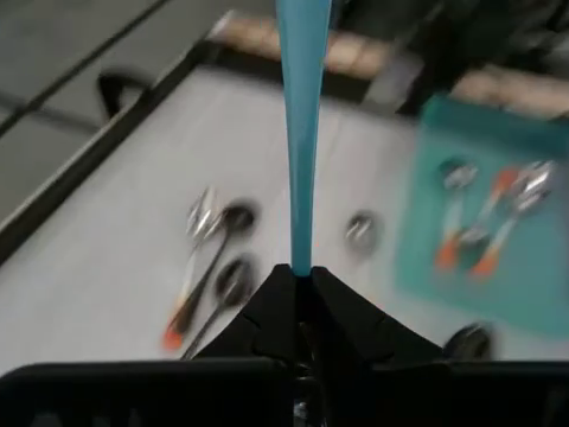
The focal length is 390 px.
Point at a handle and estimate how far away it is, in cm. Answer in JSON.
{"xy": [181, 322], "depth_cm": 35.1}
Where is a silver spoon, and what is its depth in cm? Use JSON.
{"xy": [529, 191], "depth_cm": 43.1}
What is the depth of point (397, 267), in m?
0.39
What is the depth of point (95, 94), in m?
1.97
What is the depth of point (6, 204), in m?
1.53
